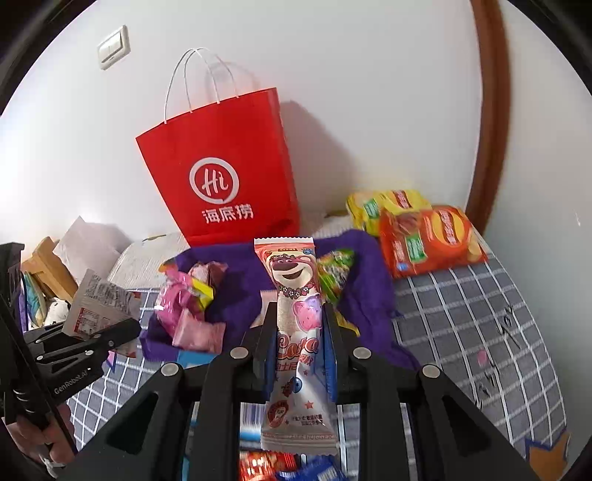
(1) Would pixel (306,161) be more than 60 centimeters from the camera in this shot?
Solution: No.
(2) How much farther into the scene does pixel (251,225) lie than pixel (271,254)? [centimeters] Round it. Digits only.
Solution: 26
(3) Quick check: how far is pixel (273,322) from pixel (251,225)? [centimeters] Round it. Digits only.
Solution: 31
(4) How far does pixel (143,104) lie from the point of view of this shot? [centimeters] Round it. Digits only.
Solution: 31
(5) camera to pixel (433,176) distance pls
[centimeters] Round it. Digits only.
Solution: 45
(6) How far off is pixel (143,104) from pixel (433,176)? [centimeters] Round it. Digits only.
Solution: 66
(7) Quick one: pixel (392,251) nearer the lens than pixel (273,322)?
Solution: No.
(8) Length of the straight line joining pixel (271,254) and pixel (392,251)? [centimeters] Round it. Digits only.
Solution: 25
